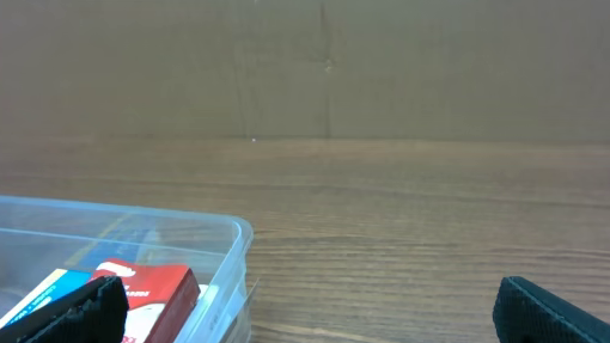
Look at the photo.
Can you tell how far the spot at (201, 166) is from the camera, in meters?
Roughly 0.59 m.

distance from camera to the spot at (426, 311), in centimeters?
32 cm, roughly.

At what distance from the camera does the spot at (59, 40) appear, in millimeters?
The spot at (59, 40) sits about 659 mm away.

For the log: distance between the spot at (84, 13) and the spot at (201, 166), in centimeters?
Straight line: 33 cm.

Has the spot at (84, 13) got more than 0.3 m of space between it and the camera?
Yes

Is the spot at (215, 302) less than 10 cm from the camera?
No

